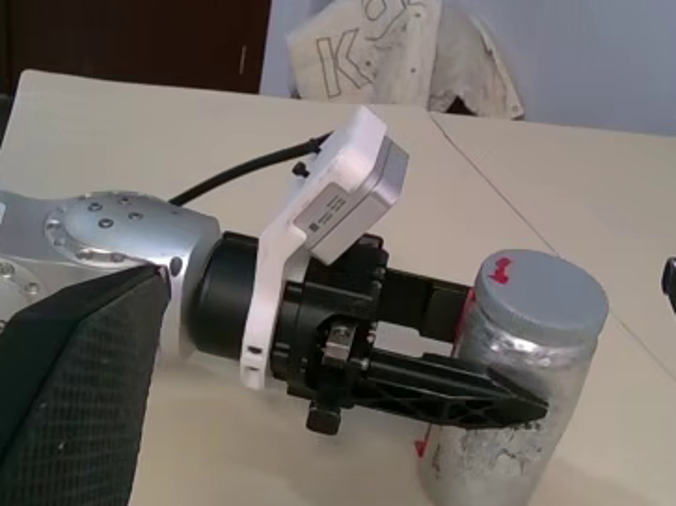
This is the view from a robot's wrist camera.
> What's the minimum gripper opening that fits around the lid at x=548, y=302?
4.7cm
